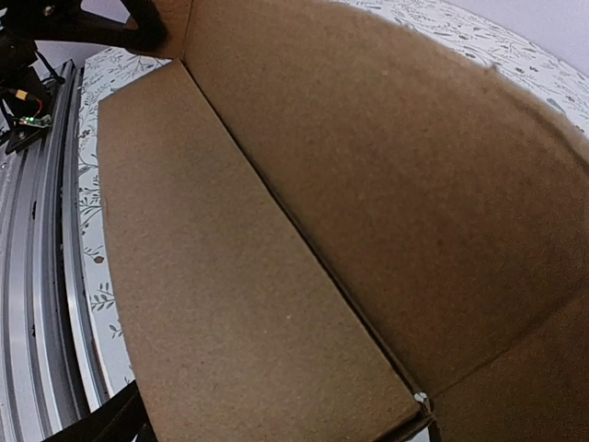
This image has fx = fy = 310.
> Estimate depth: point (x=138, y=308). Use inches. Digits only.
2.6
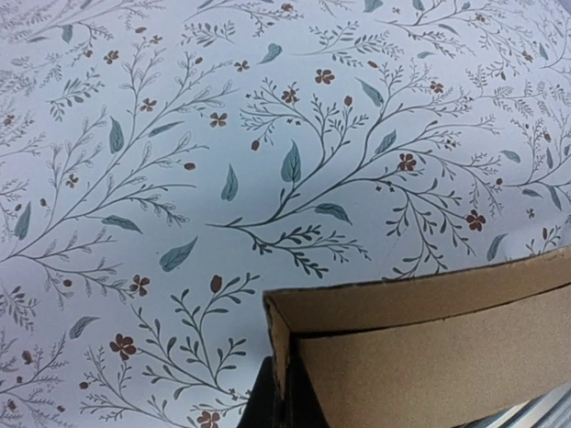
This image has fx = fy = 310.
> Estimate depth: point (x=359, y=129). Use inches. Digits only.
9.0
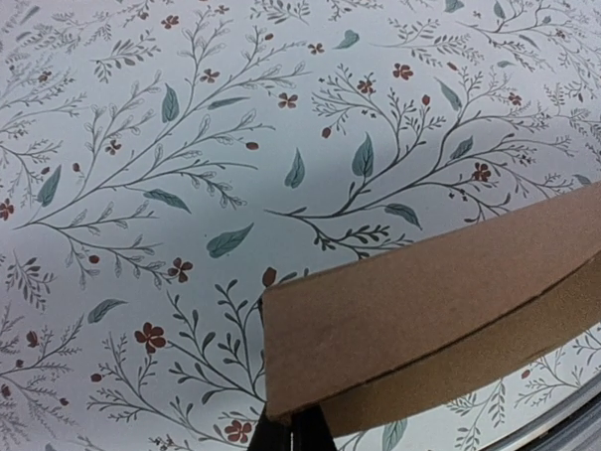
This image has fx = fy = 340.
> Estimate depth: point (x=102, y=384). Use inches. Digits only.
6.9
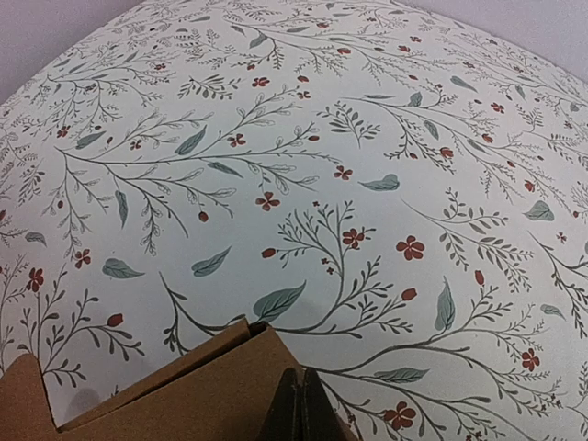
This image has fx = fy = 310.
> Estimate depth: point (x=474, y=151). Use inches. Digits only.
8.7
